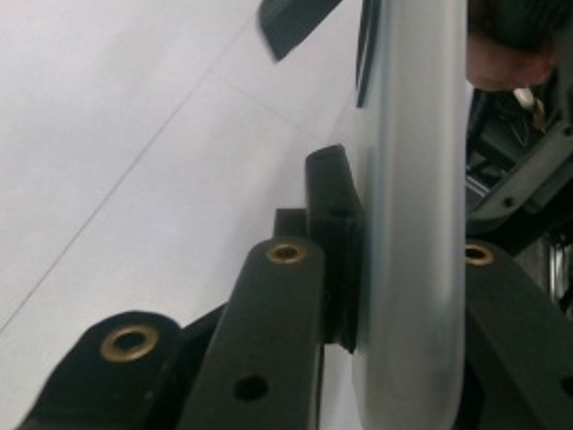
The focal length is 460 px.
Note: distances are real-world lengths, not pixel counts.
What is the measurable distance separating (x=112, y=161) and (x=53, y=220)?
0.142 ft

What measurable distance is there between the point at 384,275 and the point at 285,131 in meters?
0.248

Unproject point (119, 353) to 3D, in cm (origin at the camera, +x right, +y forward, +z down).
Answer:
(-2.3, 6.3, 1.9)

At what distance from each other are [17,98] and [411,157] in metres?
0.238

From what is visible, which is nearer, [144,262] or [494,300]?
[494,300]

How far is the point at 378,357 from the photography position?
0.064 m

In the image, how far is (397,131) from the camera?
6.6cm

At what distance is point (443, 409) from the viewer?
0.062 meters

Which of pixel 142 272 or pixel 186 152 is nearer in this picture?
pixel 142 272

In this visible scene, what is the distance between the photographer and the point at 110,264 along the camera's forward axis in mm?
220

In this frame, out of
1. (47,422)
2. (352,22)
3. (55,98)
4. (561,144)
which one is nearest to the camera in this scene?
(47,422)

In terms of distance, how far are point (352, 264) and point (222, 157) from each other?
19.7cm

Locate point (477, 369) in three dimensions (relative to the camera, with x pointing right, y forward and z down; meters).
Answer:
(0.027, 0.061, 0.022)

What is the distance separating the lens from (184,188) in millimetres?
254

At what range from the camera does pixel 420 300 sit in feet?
0.206

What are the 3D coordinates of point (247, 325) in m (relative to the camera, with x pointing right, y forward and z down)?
(-0.005, 0.065, 0.016)

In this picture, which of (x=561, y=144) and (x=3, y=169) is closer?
(x=561, y=144)

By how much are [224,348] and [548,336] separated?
1.70 inches

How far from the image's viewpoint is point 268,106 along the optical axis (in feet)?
1.013

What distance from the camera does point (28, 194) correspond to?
0.220 metres

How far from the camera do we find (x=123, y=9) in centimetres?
29.6

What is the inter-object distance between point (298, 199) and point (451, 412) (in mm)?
224

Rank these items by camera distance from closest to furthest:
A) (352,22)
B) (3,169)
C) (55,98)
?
(3,169) → (55,98) → (352,22)
